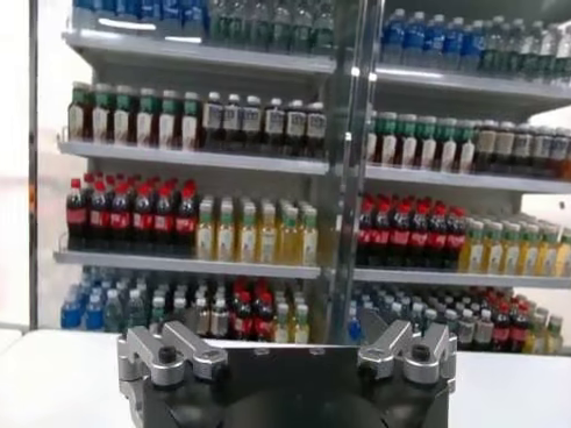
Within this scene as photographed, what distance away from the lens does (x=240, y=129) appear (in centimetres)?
130.4

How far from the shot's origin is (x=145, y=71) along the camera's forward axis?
4.835ft

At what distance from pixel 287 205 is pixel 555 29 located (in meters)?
1.181

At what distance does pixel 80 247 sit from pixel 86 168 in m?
0.449

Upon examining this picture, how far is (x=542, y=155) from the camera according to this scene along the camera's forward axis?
1.478m

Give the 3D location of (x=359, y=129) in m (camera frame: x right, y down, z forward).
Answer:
(0.230, -0.263, 1.220)

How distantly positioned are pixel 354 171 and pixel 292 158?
0.720 ft

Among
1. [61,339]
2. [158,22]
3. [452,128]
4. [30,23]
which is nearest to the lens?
[61,339]

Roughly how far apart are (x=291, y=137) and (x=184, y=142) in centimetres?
36.6

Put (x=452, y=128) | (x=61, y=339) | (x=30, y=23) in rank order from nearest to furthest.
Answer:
1. (x=61, y=339)
2. (x=30, y=23)
3. (x=452, y=128)

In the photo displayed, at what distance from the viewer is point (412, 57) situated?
1415 mm

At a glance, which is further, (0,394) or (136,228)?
(136,228)

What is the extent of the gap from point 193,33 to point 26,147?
1015mm

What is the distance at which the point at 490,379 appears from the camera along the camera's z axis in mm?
574

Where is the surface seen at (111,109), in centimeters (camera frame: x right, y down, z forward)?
(-57.6, -34.3, 122.8)

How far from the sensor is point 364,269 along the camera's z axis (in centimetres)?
137.0

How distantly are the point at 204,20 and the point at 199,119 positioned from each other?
0.328m

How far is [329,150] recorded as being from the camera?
131.7 cm

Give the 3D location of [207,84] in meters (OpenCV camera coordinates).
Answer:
(-0.309, -0.510, 1.499)

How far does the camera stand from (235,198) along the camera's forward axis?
4.778 ft

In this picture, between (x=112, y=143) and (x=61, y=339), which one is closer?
(x=61, y=339)

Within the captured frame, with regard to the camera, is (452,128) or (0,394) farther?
(452,128)

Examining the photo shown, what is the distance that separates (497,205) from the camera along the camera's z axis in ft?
5.932
